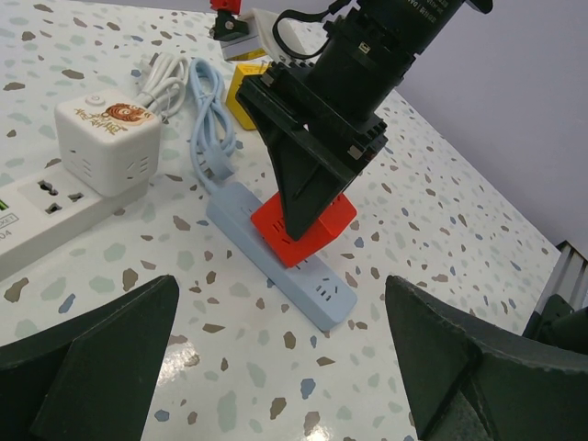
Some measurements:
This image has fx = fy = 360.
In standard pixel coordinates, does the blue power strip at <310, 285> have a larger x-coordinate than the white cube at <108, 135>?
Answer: yes
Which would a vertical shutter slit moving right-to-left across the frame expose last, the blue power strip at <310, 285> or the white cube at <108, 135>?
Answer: the white cube
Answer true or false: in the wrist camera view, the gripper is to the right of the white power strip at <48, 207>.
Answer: true
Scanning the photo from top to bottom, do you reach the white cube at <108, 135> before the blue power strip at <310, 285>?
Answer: yes
